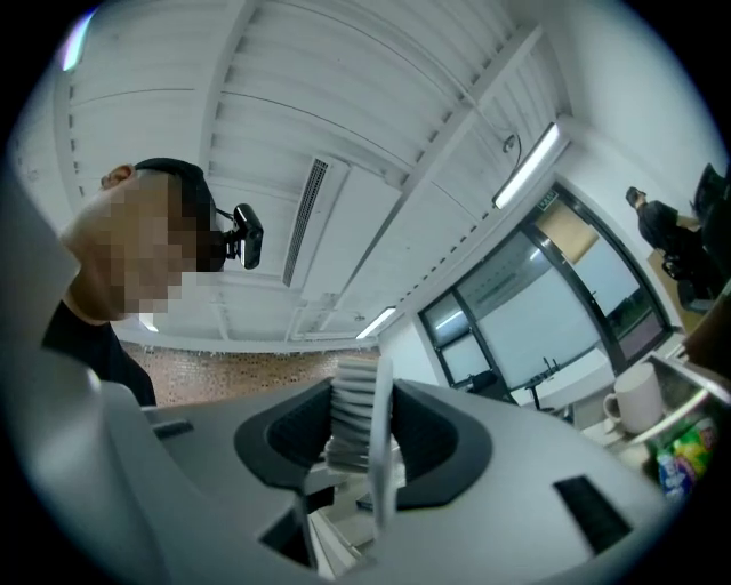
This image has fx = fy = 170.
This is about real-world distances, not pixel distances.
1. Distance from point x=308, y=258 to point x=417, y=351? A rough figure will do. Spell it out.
Two hundred ninety-three centimetres.
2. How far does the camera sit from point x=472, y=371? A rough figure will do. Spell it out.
Two hundred sixty-seven centimetres.
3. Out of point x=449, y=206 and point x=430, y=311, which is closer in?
Point x=449, y=206.
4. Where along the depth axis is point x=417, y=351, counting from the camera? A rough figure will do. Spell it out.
Three hundred forty-seven centimetres.
